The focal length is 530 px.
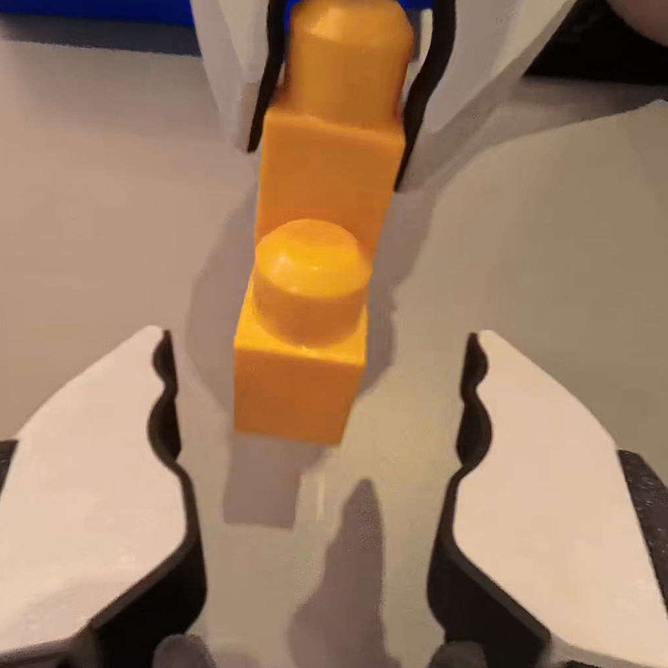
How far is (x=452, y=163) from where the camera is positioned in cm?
32.5

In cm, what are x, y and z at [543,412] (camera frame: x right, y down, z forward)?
(3.9, 1.5, 9.8)

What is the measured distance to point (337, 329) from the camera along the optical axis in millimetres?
115

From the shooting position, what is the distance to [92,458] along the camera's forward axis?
8.4cm

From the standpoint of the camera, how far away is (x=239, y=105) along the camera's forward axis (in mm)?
119

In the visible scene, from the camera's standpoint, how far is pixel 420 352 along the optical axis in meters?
0.278

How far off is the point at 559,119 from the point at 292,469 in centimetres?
26.9

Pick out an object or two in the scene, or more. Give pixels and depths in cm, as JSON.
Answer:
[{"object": "orange blocks", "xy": [309, 278], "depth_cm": 10.8}]

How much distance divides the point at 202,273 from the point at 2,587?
0.778 ft

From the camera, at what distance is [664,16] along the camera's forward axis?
0.313 meters

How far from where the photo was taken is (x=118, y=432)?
0.089 meters

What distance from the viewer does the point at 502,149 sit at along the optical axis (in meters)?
0.330

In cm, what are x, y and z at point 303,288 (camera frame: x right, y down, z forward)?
(-0.6, -0.8, 10.7)
